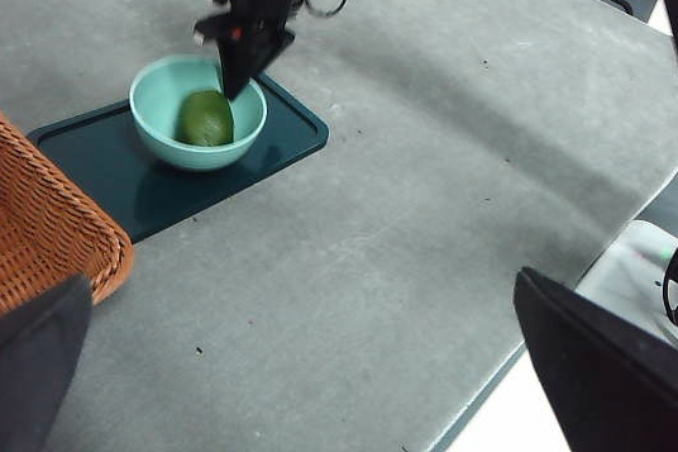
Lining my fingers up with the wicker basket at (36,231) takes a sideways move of 8.3 in to the left.
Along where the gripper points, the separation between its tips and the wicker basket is 11.5 in.
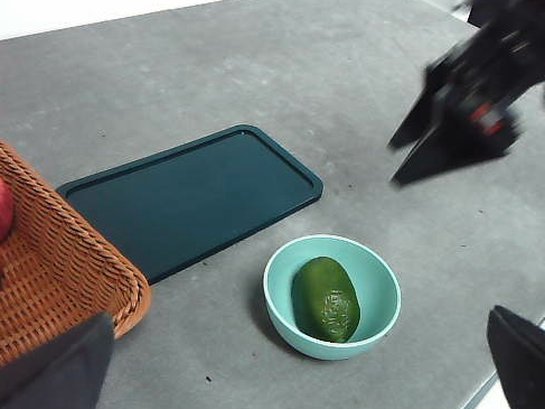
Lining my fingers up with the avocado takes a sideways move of 0.7 in to the right.
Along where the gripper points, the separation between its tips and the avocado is 11.0 in.
